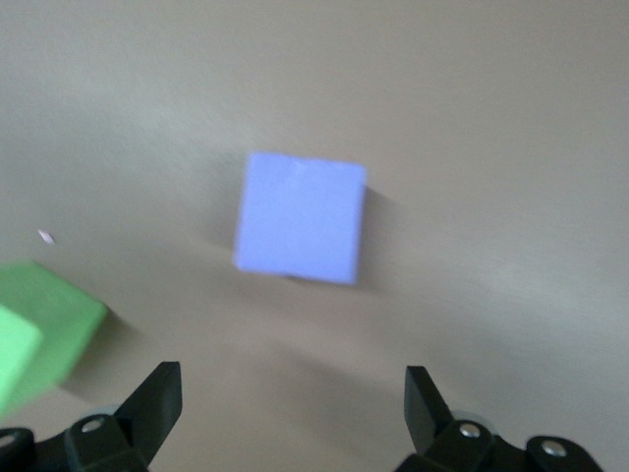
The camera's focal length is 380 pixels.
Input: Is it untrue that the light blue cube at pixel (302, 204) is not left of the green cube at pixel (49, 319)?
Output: no
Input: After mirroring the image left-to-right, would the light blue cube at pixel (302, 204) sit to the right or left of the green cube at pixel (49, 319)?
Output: left
